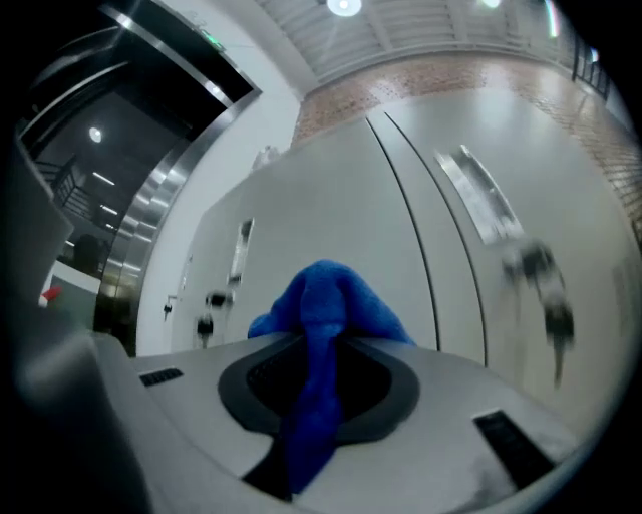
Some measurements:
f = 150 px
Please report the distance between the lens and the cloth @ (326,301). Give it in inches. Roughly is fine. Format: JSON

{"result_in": 4}

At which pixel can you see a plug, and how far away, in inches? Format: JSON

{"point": null, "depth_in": null}

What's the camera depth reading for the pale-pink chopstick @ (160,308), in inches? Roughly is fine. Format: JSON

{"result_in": null}

